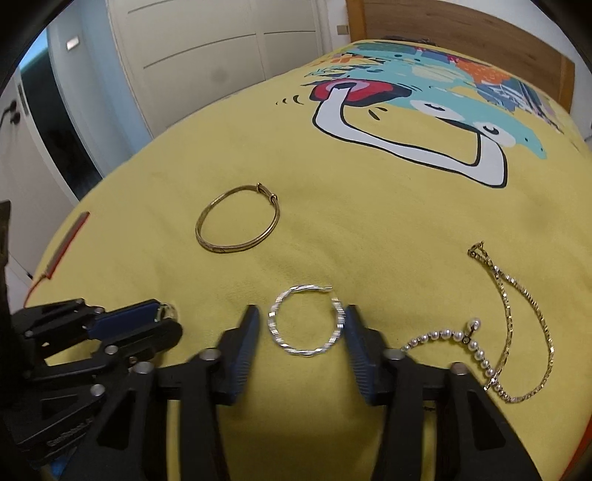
pixel (494, 207) z-depth: 12.7 centimetres
distance from camera to pixel (448, 309): 9.8 centimetres
depth of pixel (113, 189): 31.7 centimetres
Euclidean distance pixel (448, 309) to pixel (186, 383): 12.1 centimetres
